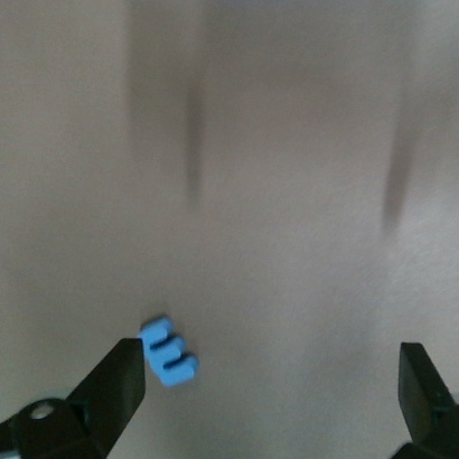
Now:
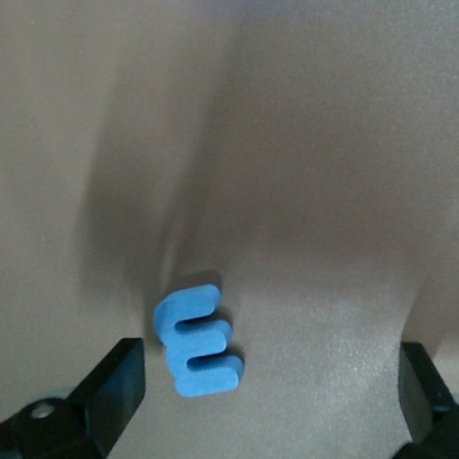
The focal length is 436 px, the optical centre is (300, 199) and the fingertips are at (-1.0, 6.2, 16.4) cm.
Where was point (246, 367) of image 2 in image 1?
[200, 362]
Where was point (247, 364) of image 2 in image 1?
[201, 359]
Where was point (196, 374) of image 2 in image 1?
[168, 373]
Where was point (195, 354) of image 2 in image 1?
[164, 362]
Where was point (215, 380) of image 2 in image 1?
[180, 374]
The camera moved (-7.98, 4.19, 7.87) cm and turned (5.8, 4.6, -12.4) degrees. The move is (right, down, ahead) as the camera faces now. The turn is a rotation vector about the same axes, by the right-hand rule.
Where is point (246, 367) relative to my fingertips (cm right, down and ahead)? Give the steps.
Match in image 1: (200, 362)
Lens distortion: small
Without the rotation = (200, 362) rotated by (-5.8, -4.6, 12.4) degrees = (117, 388)
Disparity in x = 117 − 246 = -129 px
Pixels from centre = 117 − 300 = -183 px
Depth = (focal length × move right − pixels from centre × move ahead) / disparity = (436 × (-7.98) − (-183) × 7.87) / (-129) = (-3479.28 − (-1440.21)) / (-129) = -2039.07 / (-129) = 15.8 cm
Right of the camera = (x − centre x) × depth / focal length = (246 − 300) × 15.8 / 436 = -2.0 cm
Down from the camera = (y − centre y) × depth / focal length = (367 − 199) × 15.8 / 436 = 6.1 cm
From the fingertips = (right, down, depth) − fingertips = (-2.0, 6.1, 15.8) − (-1.0, 6.2, 16.4) = (-1.0, -0.1, -0.6) cm
Between the fingers? yes
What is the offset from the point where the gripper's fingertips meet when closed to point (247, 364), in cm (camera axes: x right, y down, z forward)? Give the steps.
Match in image 1: (201, 359)
Lens distortion: small
Without the rotation = (201, 359) rotated by (-5.8, -4.6, 12.4) degrees = (119, 385)
Disparity in x = 119 − 247 = -128 px
Pixels from centre = 119 − 300 = -181 px
Depth = (focal length × move right − pixels from centre × move ahead) / disparity = (436 × (-7.98) − (-181) × 7.87) / (-128) = (-3479.28 − (-1424.47)) / (-128) = -2054.81 / (-128) = 16.1 cm
Right of the camera = (x − centre x) × depth / focal length = (247 − 300) × 16.1 / 436 = -2.0 cm
Down from the camera = (y − centre y) × depth / focal length = (364 − 199) × 16.1 / 436 = 6.1 cm
From the fingertips = (right, down, depth) − fingertips = (-2.0, 6.1, 16.1) − (-1.0, 6.2, 16.4) = (-1.0, -0.1, -0.3) cm
Between the fingers? yes
